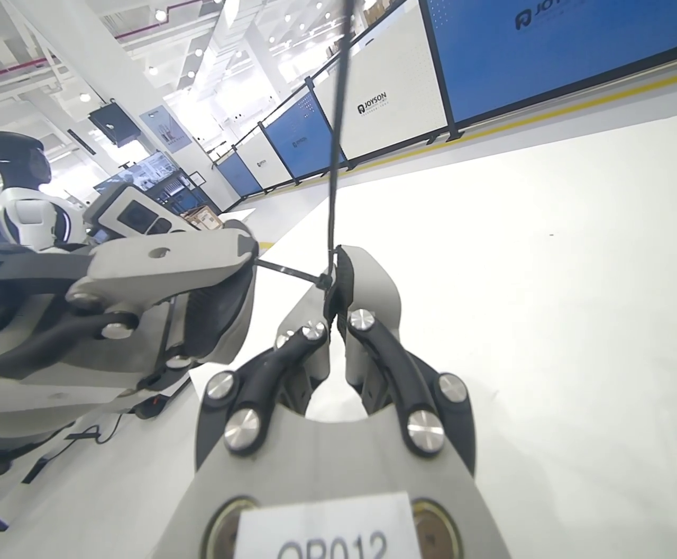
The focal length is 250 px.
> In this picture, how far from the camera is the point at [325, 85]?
256.8 cm
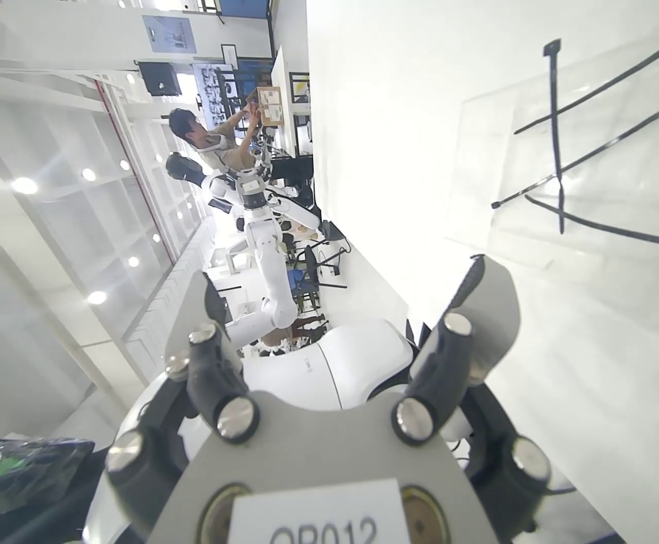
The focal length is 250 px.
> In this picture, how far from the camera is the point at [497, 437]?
7.0 cm
